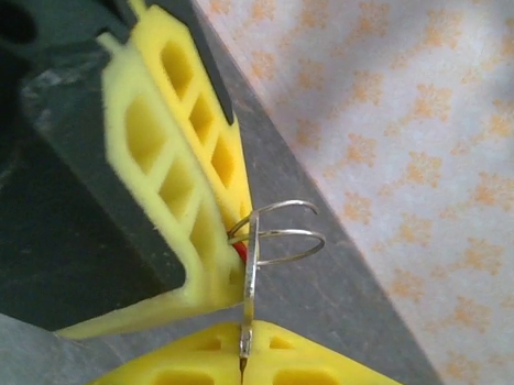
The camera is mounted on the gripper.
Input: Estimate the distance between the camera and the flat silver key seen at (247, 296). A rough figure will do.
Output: 4 inches.
